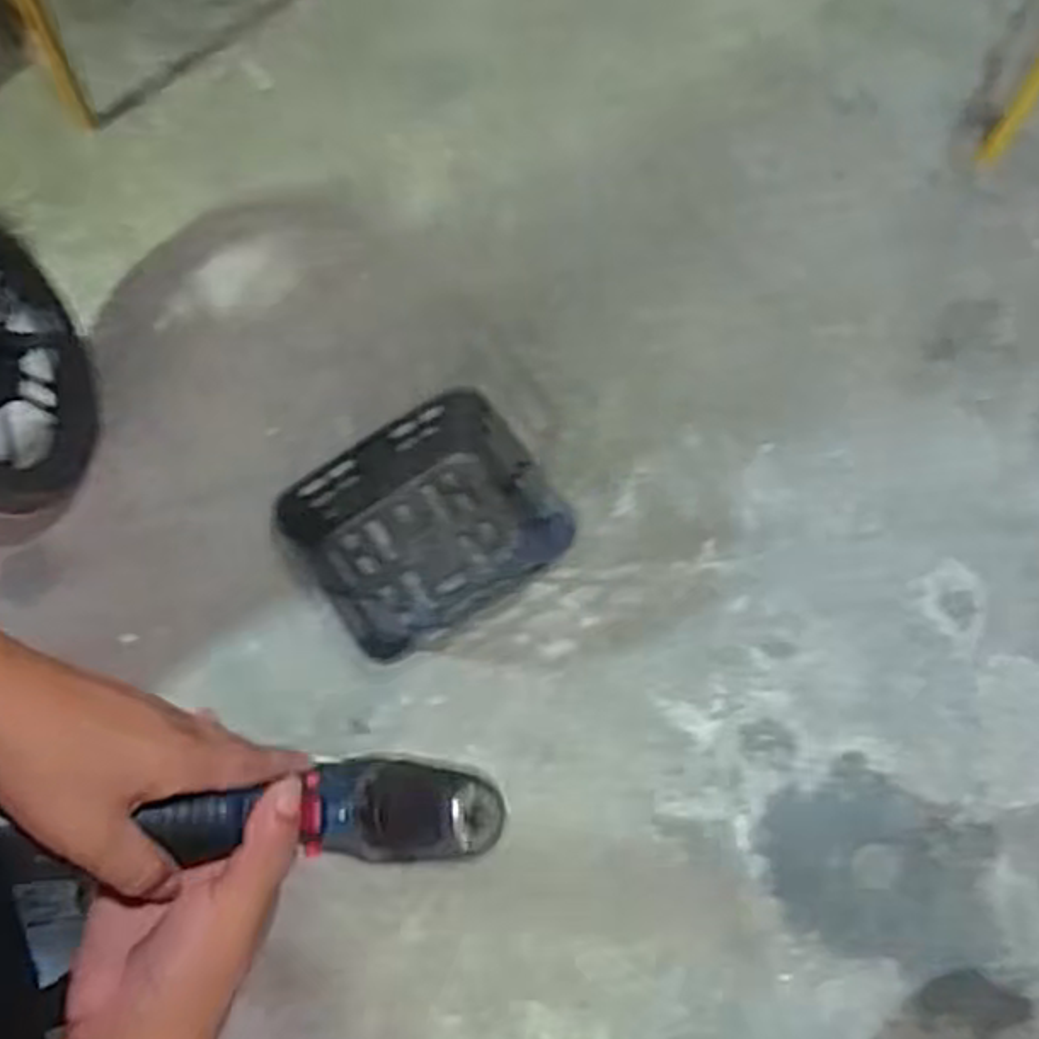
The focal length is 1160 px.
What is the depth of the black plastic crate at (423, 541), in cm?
145.1
